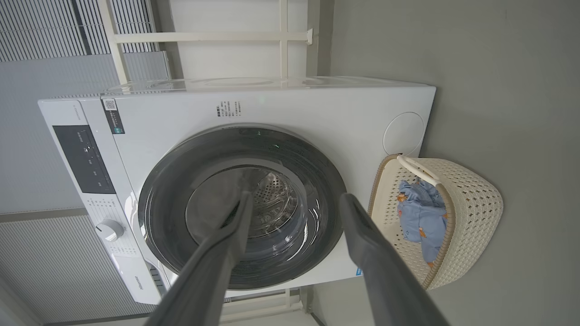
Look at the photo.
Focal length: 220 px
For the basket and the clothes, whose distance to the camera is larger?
clothes
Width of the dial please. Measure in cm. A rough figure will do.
5
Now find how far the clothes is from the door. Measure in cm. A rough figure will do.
51
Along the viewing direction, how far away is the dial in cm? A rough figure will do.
48
